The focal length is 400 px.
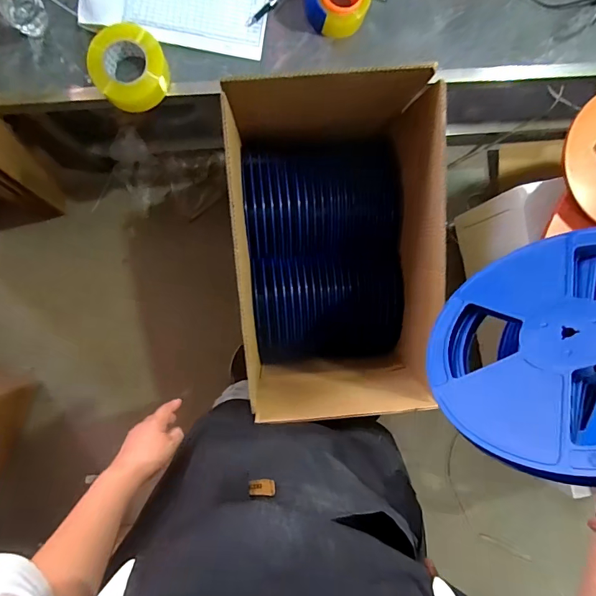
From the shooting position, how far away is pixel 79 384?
123.0cm

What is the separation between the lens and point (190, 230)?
4.171 ft

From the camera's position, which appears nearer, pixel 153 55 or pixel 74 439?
pixel 153 55

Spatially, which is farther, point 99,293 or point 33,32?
point 99,293

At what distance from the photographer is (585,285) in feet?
1.665

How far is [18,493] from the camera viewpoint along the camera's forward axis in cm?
115.7

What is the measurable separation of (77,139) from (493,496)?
1.656 m

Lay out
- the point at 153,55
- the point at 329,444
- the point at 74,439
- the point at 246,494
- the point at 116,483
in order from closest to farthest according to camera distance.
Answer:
the point at 246,494, the point at 116,483, the point at 329,444, the point at 153,55, the point at 74,439

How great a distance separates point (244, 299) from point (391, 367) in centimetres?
38.2

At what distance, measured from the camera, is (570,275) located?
1.671 feet

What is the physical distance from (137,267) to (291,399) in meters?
0.753

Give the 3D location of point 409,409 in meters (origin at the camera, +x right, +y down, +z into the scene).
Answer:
(0.204, 0.207, 0.724)

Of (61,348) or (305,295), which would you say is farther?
(61,348)

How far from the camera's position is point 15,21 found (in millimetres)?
749

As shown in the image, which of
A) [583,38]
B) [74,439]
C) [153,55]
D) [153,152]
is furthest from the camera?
[74,439]

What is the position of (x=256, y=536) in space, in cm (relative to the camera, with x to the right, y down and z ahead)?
(-2.8, 16.0, 25.6)

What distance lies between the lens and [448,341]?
1.799ft

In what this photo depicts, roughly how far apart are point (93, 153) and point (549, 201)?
3.735ft

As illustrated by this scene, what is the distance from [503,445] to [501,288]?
22.6 centimetres

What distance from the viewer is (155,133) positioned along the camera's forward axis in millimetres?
1071

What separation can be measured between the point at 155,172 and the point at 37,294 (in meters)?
0.547

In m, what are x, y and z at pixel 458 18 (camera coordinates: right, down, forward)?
(0.318, -0.555, 0.836)

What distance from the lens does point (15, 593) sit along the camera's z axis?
0.253m
